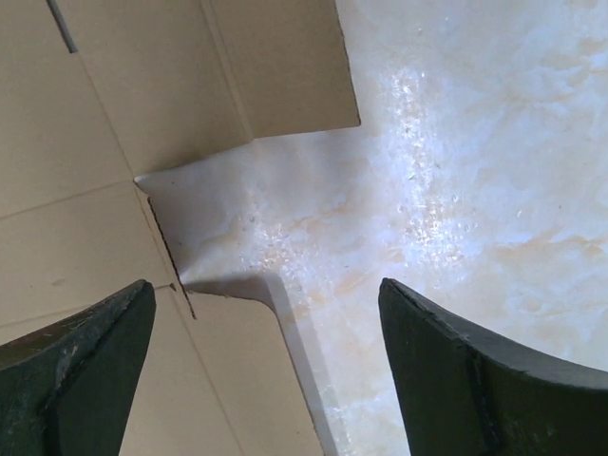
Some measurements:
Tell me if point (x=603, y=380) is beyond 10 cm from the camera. No.
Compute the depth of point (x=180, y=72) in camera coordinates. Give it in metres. About 0.181 m from the camera.
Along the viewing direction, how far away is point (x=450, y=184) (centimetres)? I'd say 19.5 cm.
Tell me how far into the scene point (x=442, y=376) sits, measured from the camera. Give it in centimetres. Roughly 9.7 cm from the viewpoint.
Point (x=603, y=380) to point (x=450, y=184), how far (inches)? About 5.4 in apart.
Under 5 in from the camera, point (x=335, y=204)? No.
